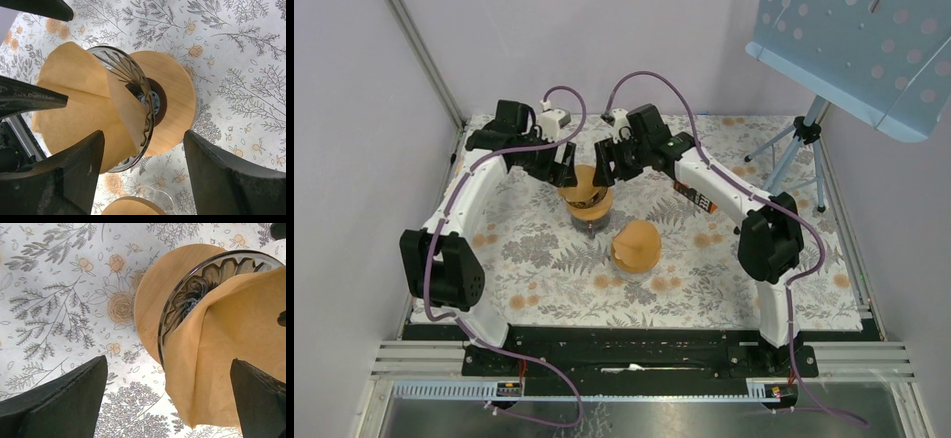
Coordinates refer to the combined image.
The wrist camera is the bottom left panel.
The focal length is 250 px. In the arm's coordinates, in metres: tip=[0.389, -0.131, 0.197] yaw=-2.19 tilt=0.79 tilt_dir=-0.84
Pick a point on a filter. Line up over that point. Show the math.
Filter: pixel (252, 343)
Where the gripper would land: (169, 366)
Error right in the picture ≈ 0.060 m
Error up in the picture ≈ 0.010 m
Picture right, in the arm's axes = (cos(yaw), sin(yaw)) = (cos(-2.19), sin(-2.19)) = (-0.580, -0.814)
Picture up, in the arm's axes = (-sin(yaw), cos(yaw)) = (0.814, -0.580)
Move = error right * picture right + error up * picture up = 0.060 * (-0.580, -0.814) + 0.010 * (0.814, -0.580) = (-0.027, -0.055) m
Goal = tip + move = (0.389, -0.131) + (-0.027, -0.055) = (0.362, -0.186) m
Distance to move = sqrt((-0.027)^2 + (-0.055)^2) = 0.061 m
Lined up before the move (within 0.02 m)? 0.061 >= 0.02, so no
